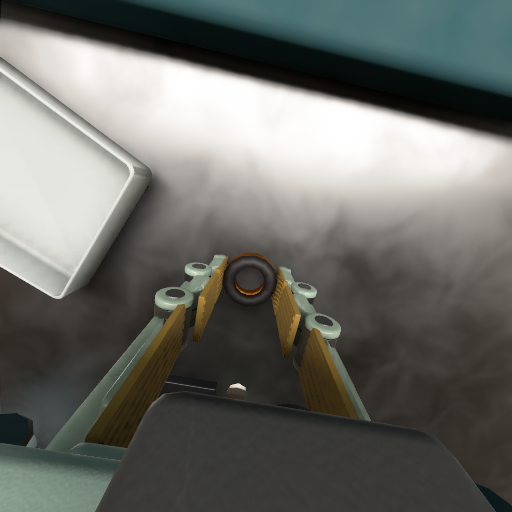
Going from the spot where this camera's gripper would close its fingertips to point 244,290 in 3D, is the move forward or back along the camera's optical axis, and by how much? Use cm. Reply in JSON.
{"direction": "forward", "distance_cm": 2.0}

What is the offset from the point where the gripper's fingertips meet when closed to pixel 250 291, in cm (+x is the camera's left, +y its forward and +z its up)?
(-0.1, 2.0, -0.9)

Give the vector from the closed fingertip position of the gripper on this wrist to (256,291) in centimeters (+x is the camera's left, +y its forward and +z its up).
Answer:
(-0.7, 1.8, -0.8)

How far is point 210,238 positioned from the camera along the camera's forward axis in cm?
21.8

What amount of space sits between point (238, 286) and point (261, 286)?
0.075ft

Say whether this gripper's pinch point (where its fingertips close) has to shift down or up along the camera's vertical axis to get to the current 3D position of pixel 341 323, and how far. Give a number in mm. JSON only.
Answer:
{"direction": "down", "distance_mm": 46}

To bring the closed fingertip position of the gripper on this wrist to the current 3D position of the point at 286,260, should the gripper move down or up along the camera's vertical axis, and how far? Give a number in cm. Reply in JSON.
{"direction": "up", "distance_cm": 2.2}

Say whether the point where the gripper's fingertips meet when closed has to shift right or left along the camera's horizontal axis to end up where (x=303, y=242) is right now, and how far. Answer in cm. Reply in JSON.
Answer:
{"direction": "right", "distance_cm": 5.3}

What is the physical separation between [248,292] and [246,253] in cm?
4.0

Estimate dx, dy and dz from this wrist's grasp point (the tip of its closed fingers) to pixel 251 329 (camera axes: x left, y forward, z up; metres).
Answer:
(-0.001, 0.042, -0.054)

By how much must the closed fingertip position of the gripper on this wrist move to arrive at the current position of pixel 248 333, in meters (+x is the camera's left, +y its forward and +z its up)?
(0.002, 0.043, -0.059)

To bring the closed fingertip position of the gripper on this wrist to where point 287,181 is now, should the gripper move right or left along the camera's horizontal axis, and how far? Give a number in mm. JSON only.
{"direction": "right", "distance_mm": 35}

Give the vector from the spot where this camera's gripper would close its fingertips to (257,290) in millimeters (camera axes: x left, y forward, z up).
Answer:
(-8, 19, -7)

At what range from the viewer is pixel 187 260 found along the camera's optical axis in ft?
0.73

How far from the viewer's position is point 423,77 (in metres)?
0.15

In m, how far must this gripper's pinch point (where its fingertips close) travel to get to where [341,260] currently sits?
0.10

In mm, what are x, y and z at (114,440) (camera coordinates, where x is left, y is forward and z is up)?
(40, 62, -52)

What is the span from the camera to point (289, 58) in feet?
0.53

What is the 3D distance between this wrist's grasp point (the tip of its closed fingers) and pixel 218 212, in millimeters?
74

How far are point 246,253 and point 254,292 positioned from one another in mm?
40
